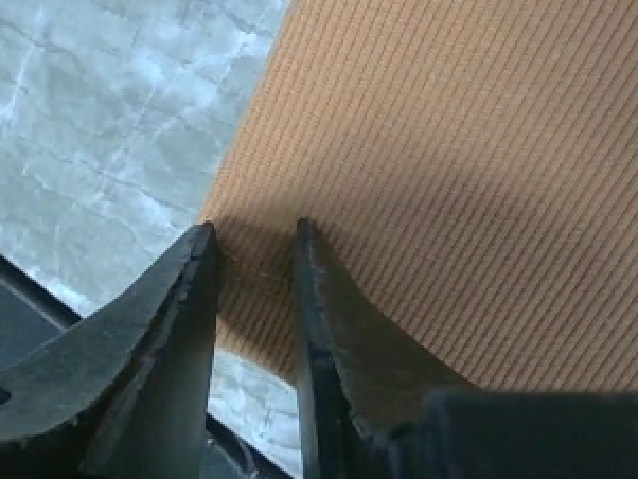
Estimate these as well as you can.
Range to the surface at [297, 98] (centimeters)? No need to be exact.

~14 centimeters

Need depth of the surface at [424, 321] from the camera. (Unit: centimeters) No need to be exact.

~15 centimeters

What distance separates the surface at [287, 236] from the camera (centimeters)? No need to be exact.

~15 centimeters

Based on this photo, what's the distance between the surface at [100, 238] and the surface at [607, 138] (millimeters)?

~102 millimeters

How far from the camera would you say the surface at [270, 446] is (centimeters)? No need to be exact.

~18 centimeters

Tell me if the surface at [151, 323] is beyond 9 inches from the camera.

no

